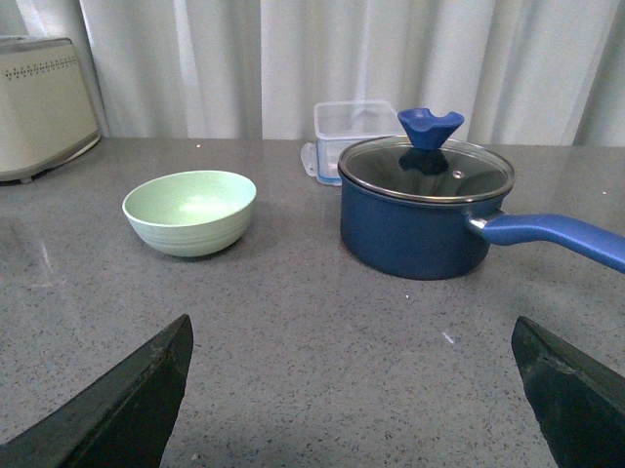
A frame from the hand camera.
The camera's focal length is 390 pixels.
- Where is the pot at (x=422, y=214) left-right relative to the gripper fingers, and how far? Reply in plain English.
- It comes to 3 inches right.
- Along the approach direction, how far must the gripper still advance to reach the pot? Reply in plain English.
- 9 inches forward.
